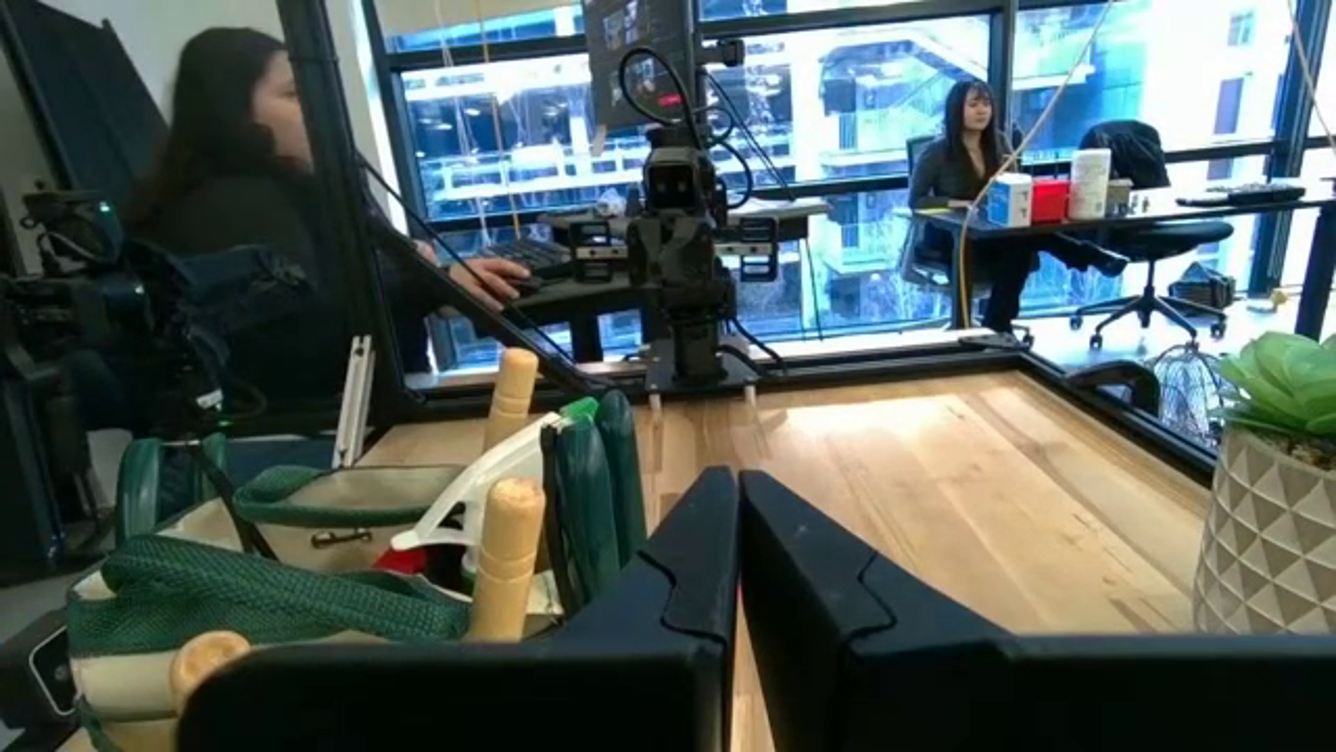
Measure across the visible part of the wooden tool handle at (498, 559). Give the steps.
Actual size: about 1.8 cm
Endpoints: (478, 556), (534, 565)
Size in the image = sqrt((534 - 478)^2 + (565 - 556)^2) = 57 px
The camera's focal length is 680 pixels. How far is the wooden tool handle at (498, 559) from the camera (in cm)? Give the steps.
Distance = focal length * actual size / size in the image = 680 * 1.8 / 57 = 21.5 cm
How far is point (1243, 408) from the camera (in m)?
0.318
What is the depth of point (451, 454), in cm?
69.4
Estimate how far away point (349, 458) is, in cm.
69.3
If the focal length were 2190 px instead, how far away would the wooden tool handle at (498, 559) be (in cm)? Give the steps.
Distance = focal length * actual size / size in the image = 2190 * 1.8 / 57 = 69.2 cm
